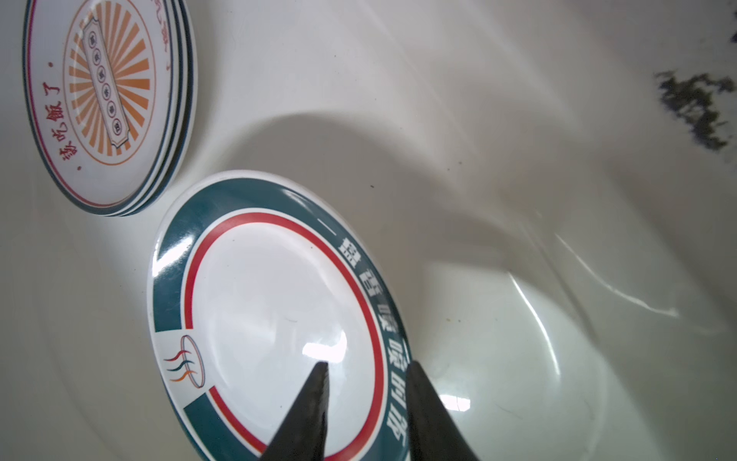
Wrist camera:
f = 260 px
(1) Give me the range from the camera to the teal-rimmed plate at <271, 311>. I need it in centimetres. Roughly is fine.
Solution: 16 centimetres, roughly.
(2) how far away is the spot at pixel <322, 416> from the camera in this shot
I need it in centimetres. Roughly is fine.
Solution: 8 centimetres.
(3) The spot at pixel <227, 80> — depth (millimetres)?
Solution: Close to 164 millimetres.
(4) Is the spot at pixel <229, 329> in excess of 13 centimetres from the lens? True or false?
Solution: true
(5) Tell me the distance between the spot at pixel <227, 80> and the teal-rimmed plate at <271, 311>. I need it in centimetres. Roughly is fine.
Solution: Roughly 14 centimetres.
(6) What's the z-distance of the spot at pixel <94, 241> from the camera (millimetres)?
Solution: Approximately 242 millimetres.
